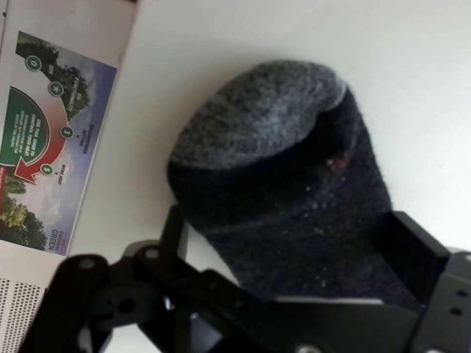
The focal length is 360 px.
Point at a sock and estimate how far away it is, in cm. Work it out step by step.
Pixel: (275, 182)
Edges: (197, 230), (379, 171)
Size in pixels = sqrt((379 - 197)**2 + (230 - 171)**2) = 191 px
Actual size ~ 7.1 cm
Depth = focal length * actual size / size in pixels = 360 * 7.1 / 191 = 13.4 cm
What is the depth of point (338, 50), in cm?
11.7
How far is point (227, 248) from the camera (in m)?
0.140
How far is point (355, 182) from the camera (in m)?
0.132
